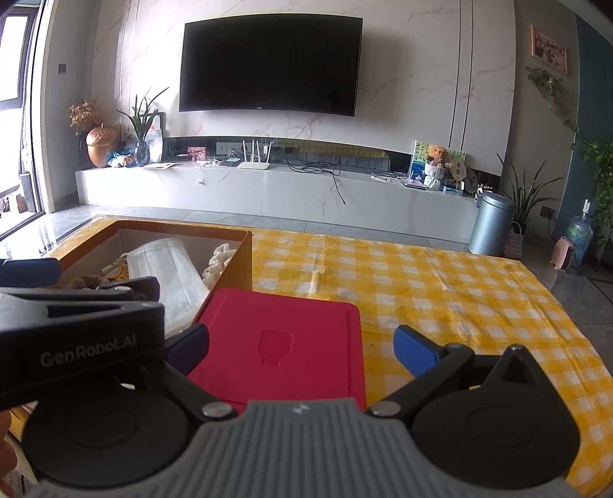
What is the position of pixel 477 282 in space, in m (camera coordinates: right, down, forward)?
(0.342, 0.046, 0.487)

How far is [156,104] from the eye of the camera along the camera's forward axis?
1.694 meters

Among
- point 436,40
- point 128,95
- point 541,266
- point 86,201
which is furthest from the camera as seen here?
point 86,201

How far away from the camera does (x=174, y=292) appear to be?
263 mm

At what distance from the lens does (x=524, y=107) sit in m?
1.398

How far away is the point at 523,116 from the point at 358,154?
4.422 feet

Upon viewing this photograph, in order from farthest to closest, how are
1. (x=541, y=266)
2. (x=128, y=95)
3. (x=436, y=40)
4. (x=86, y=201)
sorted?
(x=86, y=201), (x=128, y=95), (x=541, y=266), (x=436, y=40)

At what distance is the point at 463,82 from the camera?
56.13 inches

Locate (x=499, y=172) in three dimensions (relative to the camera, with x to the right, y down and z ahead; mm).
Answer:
(1434, -626, 1669)

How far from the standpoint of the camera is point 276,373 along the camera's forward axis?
0.528 feet

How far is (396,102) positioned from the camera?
5.178 feet

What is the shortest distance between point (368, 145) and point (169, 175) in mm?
1334

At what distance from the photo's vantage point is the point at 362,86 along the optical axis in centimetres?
155.7

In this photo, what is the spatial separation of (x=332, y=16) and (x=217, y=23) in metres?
0.741

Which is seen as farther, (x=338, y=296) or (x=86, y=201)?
(x=86, y=201)

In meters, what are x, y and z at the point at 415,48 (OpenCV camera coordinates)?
(0.726, -1.352, 1.377)

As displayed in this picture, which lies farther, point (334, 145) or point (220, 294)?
point (334, 145)

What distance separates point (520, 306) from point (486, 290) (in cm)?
8.1

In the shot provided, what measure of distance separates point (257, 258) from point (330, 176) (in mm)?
1255

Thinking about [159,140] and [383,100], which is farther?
[159,140]

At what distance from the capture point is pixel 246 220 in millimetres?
1720

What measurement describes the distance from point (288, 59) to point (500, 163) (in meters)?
1.615

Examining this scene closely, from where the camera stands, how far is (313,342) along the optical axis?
0.186 metres
